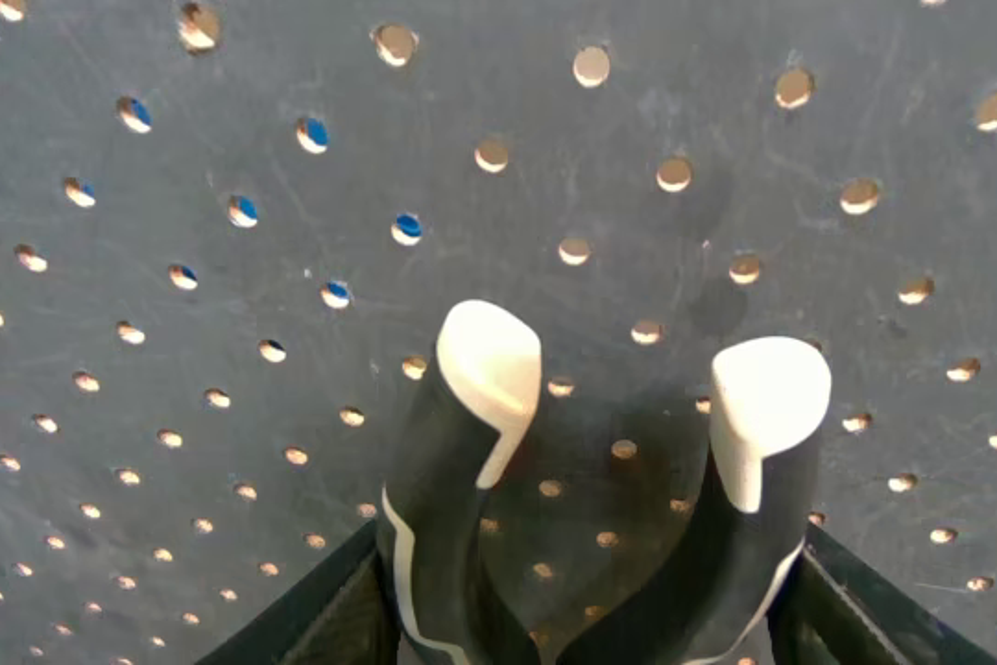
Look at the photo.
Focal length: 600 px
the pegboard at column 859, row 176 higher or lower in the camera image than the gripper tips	Higher.
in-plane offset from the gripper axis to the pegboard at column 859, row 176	Right by 3.9 cm / up by 5.8 cm.
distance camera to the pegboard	8.2 cm.
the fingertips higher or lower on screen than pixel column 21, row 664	Higher.
